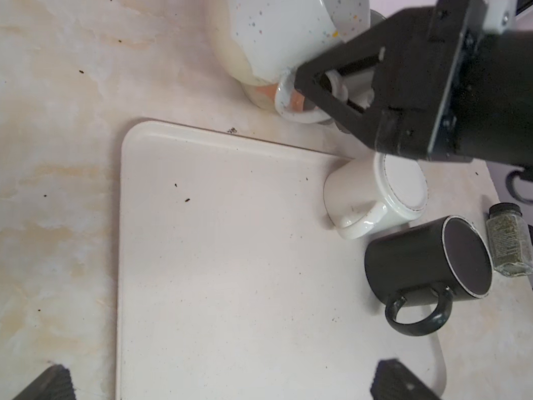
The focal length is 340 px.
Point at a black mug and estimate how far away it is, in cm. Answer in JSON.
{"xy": [427, 264], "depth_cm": 34.5}
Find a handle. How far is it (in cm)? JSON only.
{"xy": [359, 228], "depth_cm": 34.9}
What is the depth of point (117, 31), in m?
0.356
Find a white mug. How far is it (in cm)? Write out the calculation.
Location: (376, 192)
Opposite edges: (364, 157), (386, 228)
Span in the image = sqrt((386 - 364)^2 + (228 - 157)^2) = 74 px
Physical span ≈ 7.5 cm
Distance = focal length * physical span / span in the image = 340 * 7.5 / 74 = 34.5 cm
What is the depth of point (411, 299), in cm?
37.5
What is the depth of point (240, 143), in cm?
37.3
